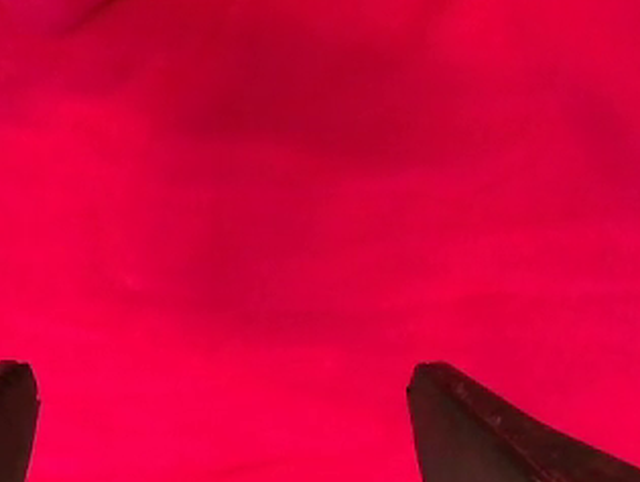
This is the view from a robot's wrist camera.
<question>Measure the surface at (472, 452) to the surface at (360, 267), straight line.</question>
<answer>95 millimetres</answer>
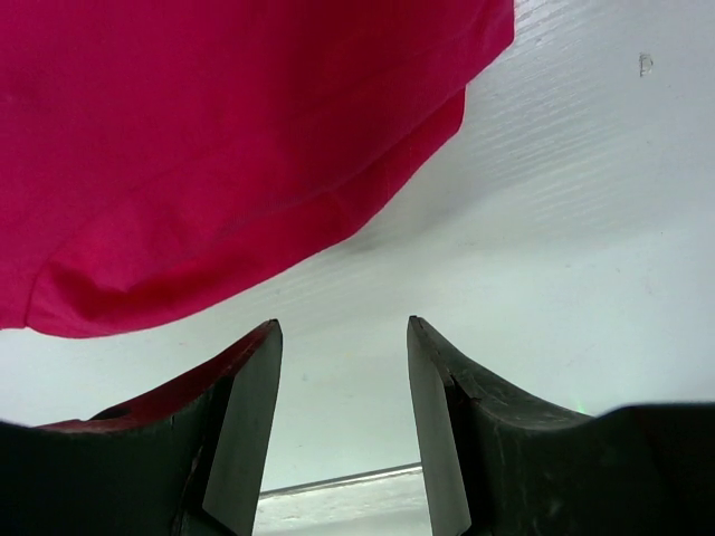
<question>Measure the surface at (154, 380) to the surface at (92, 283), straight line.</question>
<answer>84 millimetres</answer>
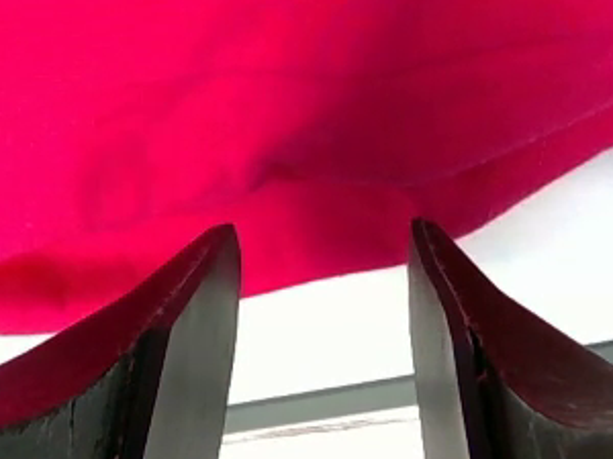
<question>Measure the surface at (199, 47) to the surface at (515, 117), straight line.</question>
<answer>56 millimetres</answer>
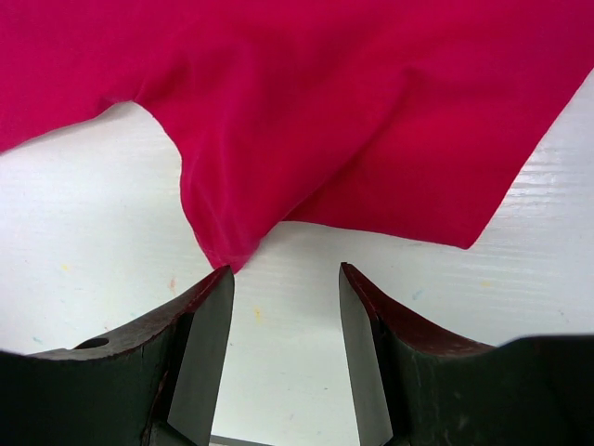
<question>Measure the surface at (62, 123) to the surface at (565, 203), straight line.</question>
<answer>237 millimetres</answer>
